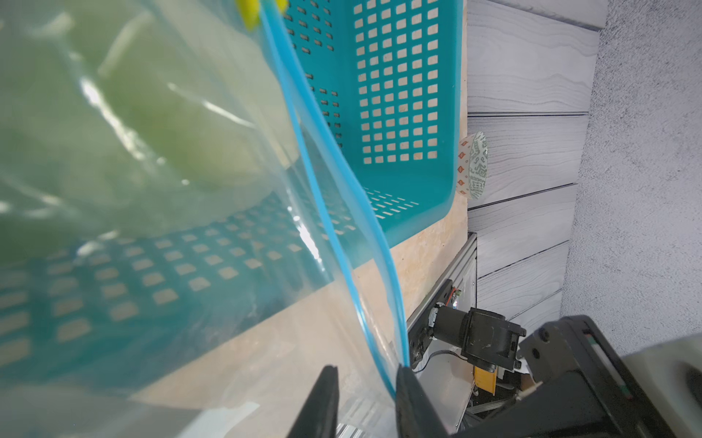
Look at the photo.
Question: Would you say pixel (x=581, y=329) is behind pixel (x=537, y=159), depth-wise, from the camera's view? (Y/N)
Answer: N

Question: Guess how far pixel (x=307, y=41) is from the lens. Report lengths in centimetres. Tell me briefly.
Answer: Pixel (x=307, y=41) has a depth from the camera of 20.3 cm.

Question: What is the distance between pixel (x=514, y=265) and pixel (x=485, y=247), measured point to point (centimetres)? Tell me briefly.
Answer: Measured in 3D, the distance from pixel (x=514, y=265) to pixel (x=485, y=247) is 8.1 cm.

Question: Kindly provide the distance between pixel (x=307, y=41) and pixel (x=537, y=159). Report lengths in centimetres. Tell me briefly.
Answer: Between pixel (x=307, y=41) and pixel (x=537, y=159), the distance is 53.7 cm.

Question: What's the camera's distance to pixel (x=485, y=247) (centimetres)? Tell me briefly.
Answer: From the viewpoint of this photo, pixel (x=485, y=247) is 66.7 cm away.

